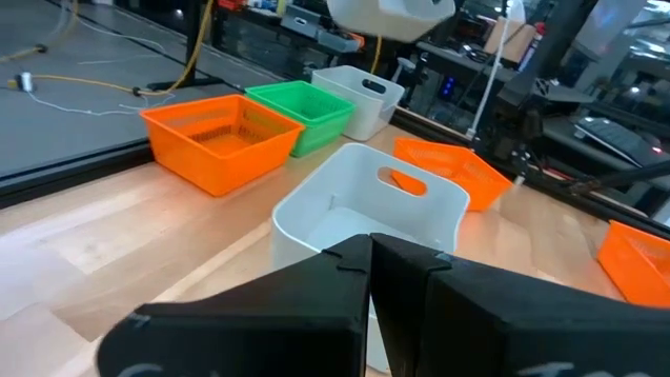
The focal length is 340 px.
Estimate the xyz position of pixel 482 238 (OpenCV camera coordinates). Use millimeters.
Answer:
(199, 68, 457)

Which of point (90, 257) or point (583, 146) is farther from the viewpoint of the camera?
point (583, 146)

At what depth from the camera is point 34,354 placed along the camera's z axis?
20.2 cm

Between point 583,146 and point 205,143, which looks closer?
point 205,143

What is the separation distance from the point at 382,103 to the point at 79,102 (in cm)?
228.4

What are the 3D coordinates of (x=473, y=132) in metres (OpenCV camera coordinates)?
(0.332, -0.134, 0.809)

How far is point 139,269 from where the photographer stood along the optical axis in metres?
0.270

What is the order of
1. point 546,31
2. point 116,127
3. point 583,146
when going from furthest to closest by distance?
point 116,127, point 583,146, point 546,31

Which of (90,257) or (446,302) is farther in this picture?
(90,257)

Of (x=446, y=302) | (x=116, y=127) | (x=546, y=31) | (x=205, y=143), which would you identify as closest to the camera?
(x=446, y=302)

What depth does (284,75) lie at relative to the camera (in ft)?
11.194

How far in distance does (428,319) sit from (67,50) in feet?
11.549

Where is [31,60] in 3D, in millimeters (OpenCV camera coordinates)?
(-2100, -883, 2359)

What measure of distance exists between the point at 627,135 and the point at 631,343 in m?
1.289

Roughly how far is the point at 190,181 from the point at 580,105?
4.246ft

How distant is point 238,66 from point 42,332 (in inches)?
143.05

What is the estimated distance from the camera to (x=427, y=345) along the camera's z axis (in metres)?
0.061

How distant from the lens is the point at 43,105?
195.7 cm

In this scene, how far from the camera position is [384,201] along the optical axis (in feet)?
1.304

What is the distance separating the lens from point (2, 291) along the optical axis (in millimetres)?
227

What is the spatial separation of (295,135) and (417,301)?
0.394 m

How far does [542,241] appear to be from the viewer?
498 mm

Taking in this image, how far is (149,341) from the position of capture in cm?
3.6
